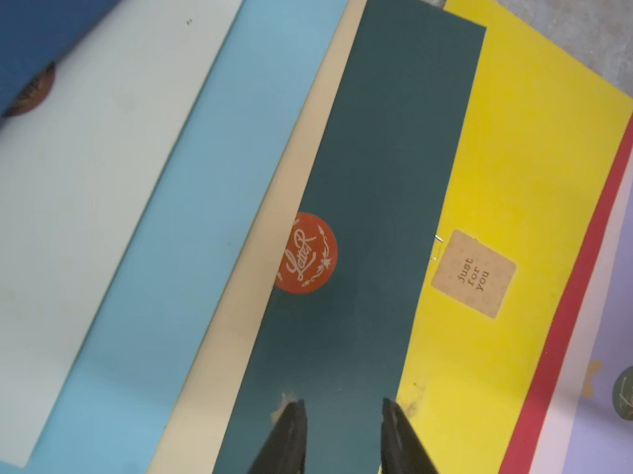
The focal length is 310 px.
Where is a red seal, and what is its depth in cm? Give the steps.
Location: (312, 249)
Endpoints: (299, 292), (322, 220)
Apparent span = sqrt((322 - 299)^2 + (292 - 220)^2) = 76 px
True span ≈ 2.9 cm
Depth = focal length * true span / apparent span = 310 * 2.9 / 76 = 11.8 cm
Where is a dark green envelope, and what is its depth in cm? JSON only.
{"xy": [334, 336], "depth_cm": 13.2}
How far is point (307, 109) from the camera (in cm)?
12.3
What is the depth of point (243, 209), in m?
0.119
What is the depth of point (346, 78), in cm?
12.8
